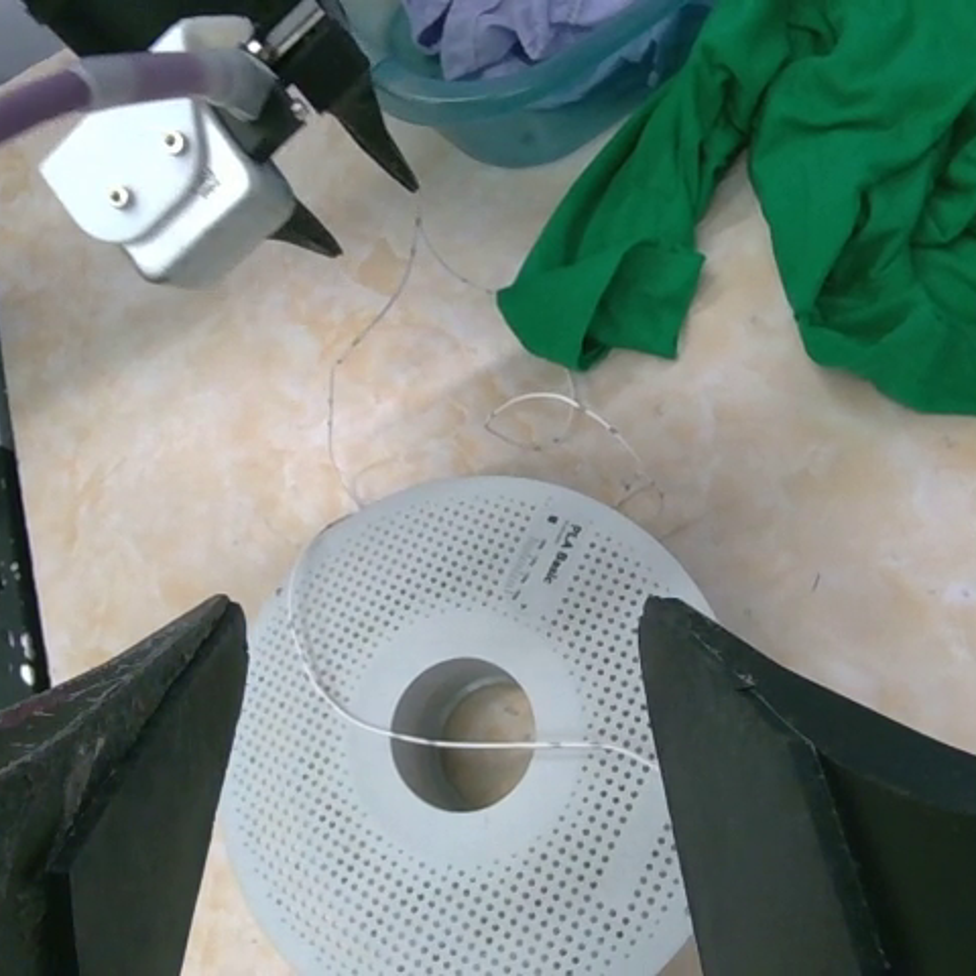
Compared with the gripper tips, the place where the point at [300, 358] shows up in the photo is higher.
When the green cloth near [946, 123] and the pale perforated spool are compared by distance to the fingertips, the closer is the pale perforated spool.
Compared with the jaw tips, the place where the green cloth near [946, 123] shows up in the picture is higher.
